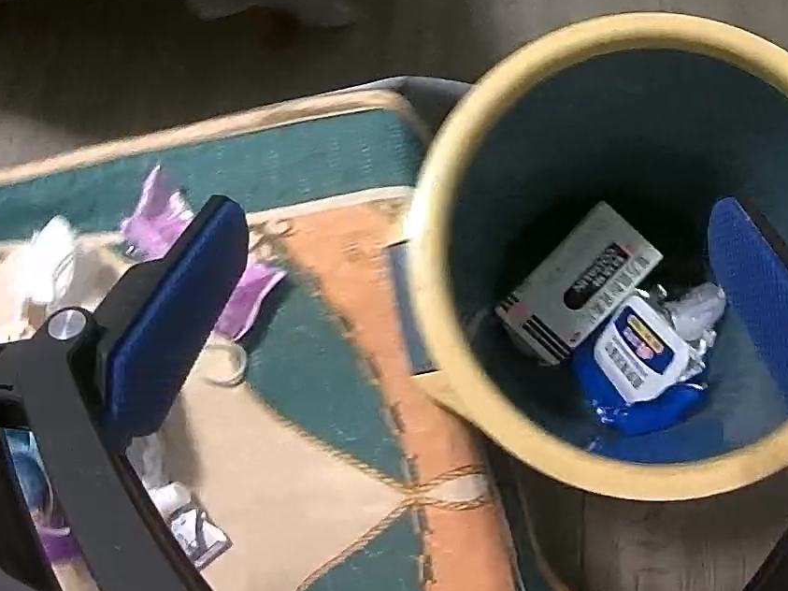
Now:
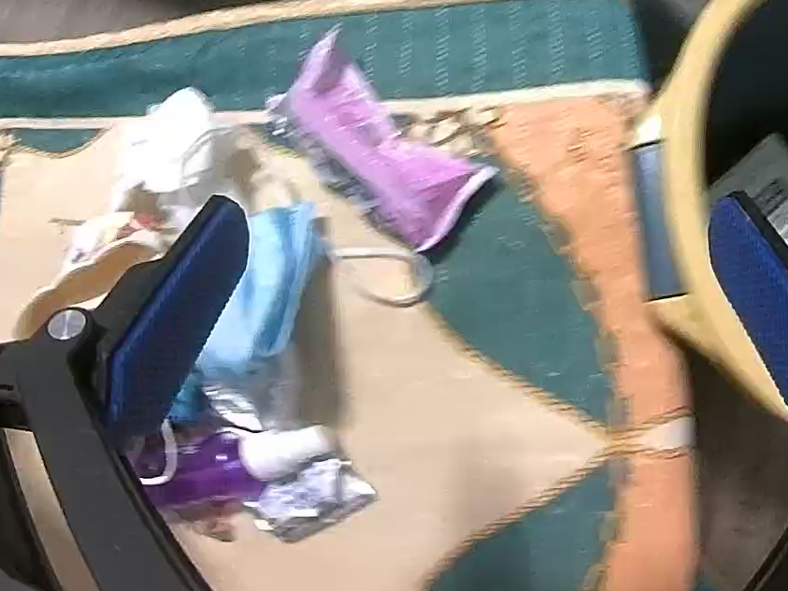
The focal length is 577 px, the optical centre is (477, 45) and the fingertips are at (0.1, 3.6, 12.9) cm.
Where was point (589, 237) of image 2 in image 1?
[367, 323]
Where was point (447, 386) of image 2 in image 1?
[272, 450]
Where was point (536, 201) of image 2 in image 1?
[323, 296]
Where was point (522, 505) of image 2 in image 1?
[347, 548]
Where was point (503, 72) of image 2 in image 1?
[293, 188]
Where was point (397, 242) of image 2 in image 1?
[220, 335]
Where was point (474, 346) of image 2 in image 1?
[287, 417]
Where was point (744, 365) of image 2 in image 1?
[495, 430]
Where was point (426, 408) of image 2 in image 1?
[259, 468]
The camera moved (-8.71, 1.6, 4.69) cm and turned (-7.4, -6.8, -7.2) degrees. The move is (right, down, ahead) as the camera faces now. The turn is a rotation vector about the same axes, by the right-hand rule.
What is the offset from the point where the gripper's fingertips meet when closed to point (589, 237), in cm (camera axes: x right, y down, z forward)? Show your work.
Same point in image 1: (367, 323)
Lens distortion: too large to triangulate
Depth: about 24.0 cm
Right of the camera: about 4.9 cm
Down from the camera: about 8.4 cm
From the fingertips = (right, down, depth) - fingertips = (4.9, 8.4, 24.0) - (0.1, 3.6, 12.9) = (4.8, 4.8, 11.1) cm
Between the fingers? no
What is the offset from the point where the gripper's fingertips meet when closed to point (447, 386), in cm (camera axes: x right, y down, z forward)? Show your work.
Same point in image 1: (272, 450)
Lens distortion: too large to triangulate
Depth: about 21.7 cm
Right of the camera: about -1.3 cm
Down from the camera: about 14.7 cm
From the fingertips = (right, down, depth) - fingertips = (-1.3, 14.7, 21.7) - (0.1, 3.6, 12.9) = (-1.4, 11.1, 8.8) cm
Between the fingers? no
